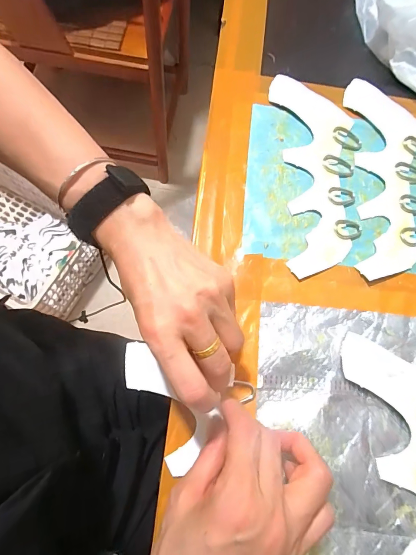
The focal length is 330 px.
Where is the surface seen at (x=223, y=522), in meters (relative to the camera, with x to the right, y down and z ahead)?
(0.008, 0.128, 0.174)

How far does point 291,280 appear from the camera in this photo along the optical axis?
0.299 meters

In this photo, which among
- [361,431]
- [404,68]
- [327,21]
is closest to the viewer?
[361,431]

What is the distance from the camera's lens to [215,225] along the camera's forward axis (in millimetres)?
315

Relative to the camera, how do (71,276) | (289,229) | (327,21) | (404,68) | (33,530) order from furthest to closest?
(71,276), (327,21), (404,68), (289,229), (33,530)

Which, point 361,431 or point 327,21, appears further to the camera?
point 327,21

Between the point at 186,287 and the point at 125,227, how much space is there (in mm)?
67

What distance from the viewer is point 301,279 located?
0.981 ft

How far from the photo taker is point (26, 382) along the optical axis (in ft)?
0.923

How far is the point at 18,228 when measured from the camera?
97.6 cm

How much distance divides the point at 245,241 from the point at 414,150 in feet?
0.697

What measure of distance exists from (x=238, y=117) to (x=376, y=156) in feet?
0.487

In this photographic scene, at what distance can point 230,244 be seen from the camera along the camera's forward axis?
0.309 m

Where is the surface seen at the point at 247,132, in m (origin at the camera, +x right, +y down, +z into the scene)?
(0.041, -0.150, 0.346)

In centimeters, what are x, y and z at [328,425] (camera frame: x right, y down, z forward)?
(9.6, 11.7, 26.5)

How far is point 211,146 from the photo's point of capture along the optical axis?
0.335 metres

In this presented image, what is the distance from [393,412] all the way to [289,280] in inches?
5.35

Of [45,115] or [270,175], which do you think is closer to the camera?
[45,115]

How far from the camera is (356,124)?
1.174 feet

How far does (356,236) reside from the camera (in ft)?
1.048

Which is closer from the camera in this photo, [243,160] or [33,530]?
[33,530]

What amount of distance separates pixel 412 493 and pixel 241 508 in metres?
0.164

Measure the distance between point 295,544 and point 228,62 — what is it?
1.425 ft
